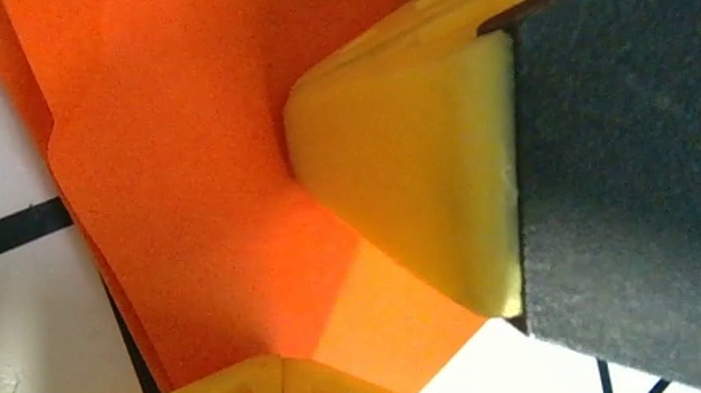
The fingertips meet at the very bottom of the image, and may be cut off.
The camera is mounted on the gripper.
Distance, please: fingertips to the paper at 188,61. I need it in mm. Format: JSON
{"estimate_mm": 50}
